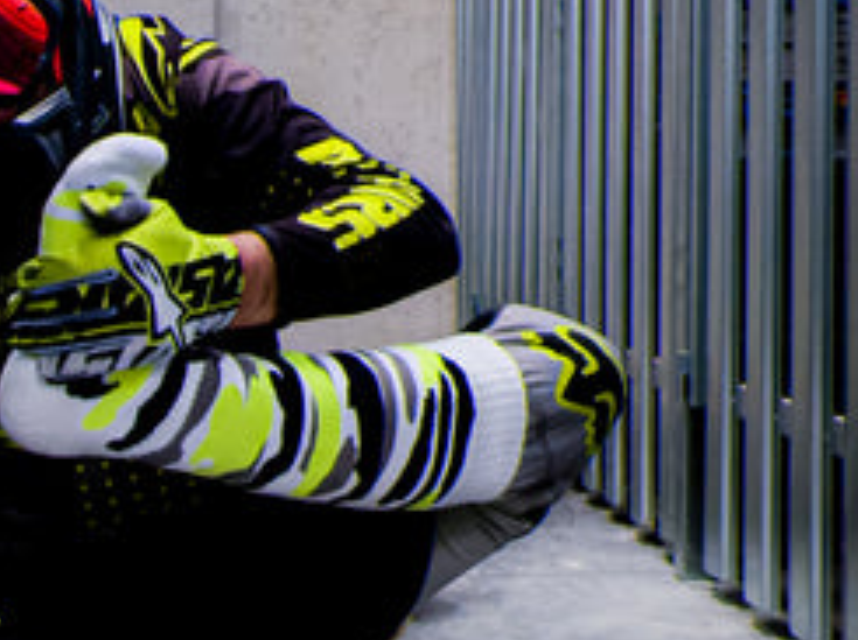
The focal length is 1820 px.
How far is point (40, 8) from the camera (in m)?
1.16
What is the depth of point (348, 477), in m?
1.22
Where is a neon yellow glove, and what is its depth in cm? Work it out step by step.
Location: (120, 271)
Edges: (92, 375), (152, 138)
Span in pixels = sqrt((152 - 92)^2 + (375 - 138)^2) = 244 px
Physical span ≈ 14.7 cm
Distance = focal length * physical span / span in pixels = 1820 * 14.7 / 244 = 109.6 cm
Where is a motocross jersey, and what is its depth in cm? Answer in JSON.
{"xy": [82, 529], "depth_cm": 133.9}
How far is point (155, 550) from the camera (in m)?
1.35
